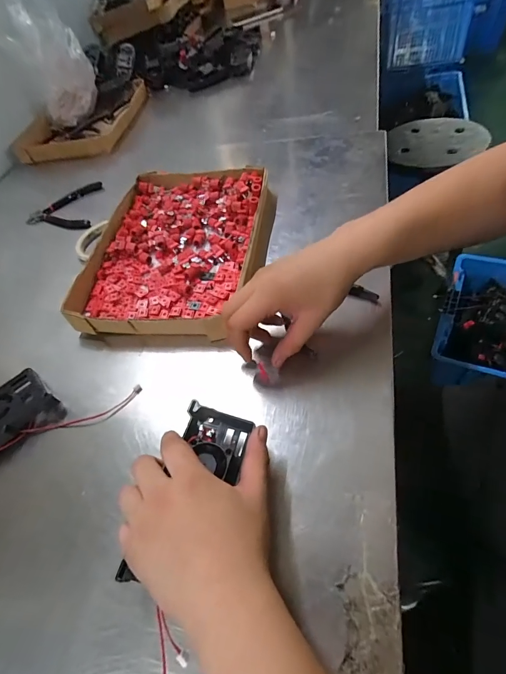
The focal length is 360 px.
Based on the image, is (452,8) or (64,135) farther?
(452,8)

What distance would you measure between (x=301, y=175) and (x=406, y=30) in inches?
64.65

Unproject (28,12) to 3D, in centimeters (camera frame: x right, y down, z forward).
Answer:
(-44.8, -64.0, 73.6)

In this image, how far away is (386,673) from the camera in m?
0.229

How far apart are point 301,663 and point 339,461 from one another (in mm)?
155

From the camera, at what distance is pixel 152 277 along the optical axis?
502 millimetres

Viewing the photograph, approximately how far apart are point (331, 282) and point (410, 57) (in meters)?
2.011

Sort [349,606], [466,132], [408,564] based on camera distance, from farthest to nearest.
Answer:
[466,132], [408,564], [349,606]

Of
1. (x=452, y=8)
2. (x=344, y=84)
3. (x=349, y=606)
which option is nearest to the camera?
(x=349, y=606)

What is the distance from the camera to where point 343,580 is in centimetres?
26.2

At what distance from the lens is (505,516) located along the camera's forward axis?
48.7 centimetres

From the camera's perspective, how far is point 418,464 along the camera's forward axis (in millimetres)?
563

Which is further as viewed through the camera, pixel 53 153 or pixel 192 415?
pixel 53 153

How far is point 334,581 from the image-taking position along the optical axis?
0.861ft

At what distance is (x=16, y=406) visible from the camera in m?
0.396

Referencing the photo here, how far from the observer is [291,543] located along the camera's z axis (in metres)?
0.281

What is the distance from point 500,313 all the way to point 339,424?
849mm

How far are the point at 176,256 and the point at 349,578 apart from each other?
425 mm

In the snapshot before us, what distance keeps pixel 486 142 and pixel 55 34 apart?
3.733 feet

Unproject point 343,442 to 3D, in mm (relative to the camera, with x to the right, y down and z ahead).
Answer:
(83, 100, 329)

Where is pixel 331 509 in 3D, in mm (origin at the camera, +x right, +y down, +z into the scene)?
(66, 148, 296)

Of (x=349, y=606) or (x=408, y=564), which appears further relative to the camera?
(x=408, y=564)

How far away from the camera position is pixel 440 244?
388 millimetres
